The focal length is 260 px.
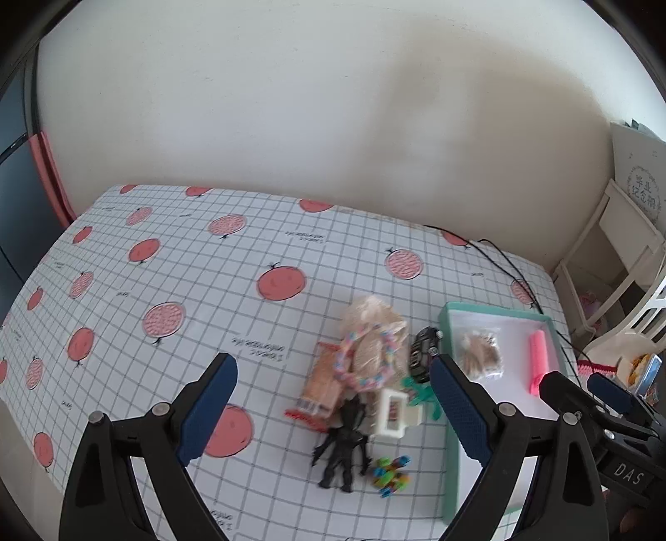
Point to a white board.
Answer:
[639,183]

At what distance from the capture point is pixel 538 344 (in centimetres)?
29.6

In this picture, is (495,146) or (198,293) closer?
(198,293)

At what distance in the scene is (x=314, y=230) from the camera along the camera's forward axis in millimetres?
442

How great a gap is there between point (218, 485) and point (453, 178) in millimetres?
626

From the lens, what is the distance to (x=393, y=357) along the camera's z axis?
27.2cm

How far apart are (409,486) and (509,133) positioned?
1.926 ft

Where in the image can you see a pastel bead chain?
[366,362]

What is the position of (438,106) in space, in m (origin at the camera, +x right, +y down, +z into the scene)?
(0.196, -0.329, 0.352)

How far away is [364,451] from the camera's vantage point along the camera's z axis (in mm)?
214

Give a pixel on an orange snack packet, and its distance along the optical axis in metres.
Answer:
[320,384], 0.251 metres

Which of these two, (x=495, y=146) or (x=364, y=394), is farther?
(x=495, y=146)

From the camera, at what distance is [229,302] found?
33.5 centimetres

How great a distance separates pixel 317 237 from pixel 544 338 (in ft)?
1.393

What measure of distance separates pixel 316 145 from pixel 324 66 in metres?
0.176

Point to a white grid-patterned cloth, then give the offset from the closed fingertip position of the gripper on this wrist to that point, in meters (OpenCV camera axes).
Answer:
(175, 266), offset (-0.260, -0.068, 0.237)

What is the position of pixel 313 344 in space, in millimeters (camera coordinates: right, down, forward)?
(-22, 71, 307)

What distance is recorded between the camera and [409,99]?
14.16 inches

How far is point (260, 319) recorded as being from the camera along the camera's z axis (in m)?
0.323

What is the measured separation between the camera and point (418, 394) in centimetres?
25.8

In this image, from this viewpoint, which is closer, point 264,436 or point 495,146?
point 264,436
